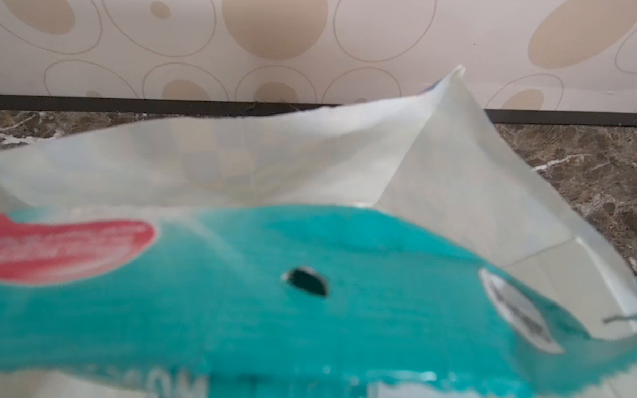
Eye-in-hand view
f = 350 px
Find the real distance, not the image one, between the spot at pixel (230, 97) and the spot at pixel (285, 33).
a: 226 millimetres
b: 449 millimetres
c: 114 millimetres
c
Could you estimate how far the spot at pixel (204, 75) is from the camera?
a: 233 millimetres
b: 430 millimetres
b
How far is the spot at pixel (510, 130) from where the picture was taken?
a: 465 millimetres
b: 122 millimetres
c: 907 millimetres
d: 238 millimetres
a
If I drew a straight line from the spot at pixel (231, 67) to the spot at pixel (510, 130), how long would it be?
a: 512 millimetres
b: 354 millimetres
b
I'd like the distance from the camera to the spot at pixel (21, 14).
a: 349 millimetres
b: 1140 millimetres
c: 517 millimetres
d: 768 millimetres
a
Camera-to-spot at pixel (231, 67) range?
a: 2011 millimetres
b: 423 millimetres
c: 922 millimetres
d: 4386 millimetres
b
Range to the spot at pixel (399, 31)?
a: 866 millimetres
b: 396 millimetres
b
delta depth the spot at pixel (230, 97) vs the spot at pixel (285, 33)?
a: 42 millimetres
b: 70 millimetres
b
